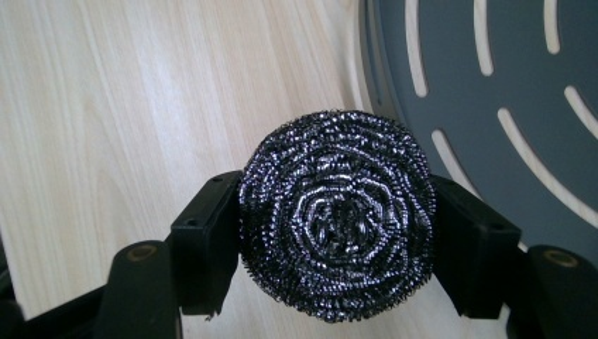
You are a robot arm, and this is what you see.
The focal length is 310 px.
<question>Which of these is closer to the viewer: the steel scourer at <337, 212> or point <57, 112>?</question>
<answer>the steel scourer at <337, 212></answer>
